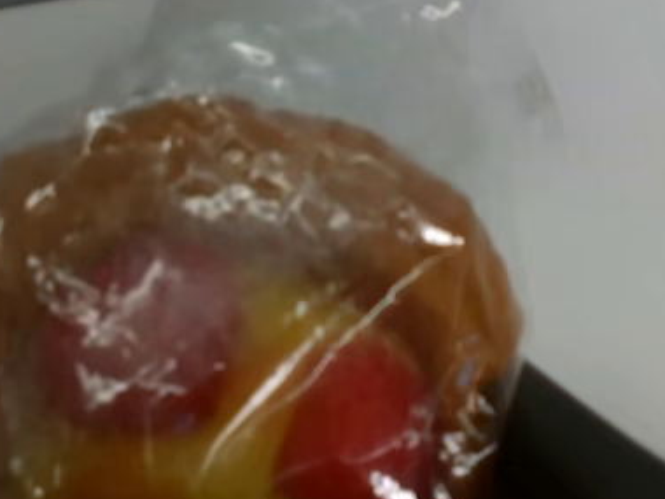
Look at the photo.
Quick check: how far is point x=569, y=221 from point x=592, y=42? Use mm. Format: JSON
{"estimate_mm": 35}

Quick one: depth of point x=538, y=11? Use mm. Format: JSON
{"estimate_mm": 198}

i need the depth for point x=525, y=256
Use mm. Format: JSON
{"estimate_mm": 182}

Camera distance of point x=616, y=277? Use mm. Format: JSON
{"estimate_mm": 179}

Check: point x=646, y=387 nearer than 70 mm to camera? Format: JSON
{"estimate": false}

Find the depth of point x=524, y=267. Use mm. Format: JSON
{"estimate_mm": 181}

